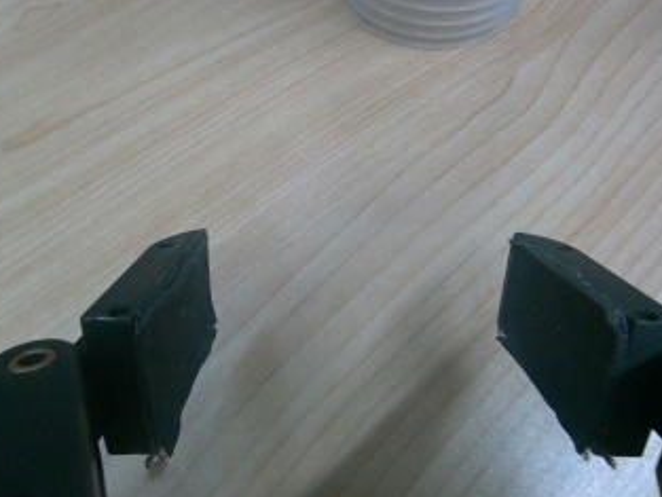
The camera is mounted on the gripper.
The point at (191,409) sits 111 millimeters from the camera.
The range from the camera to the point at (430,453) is 106 millimeters.
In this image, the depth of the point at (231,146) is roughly 148 millimeters.
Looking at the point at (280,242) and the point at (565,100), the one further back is the point at (565,100).
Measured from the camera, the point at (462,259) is 129 millimeters away.
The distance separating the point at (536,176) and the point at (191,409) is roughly 118 millimeters.
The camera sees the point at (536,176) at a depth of 141 millimeters.
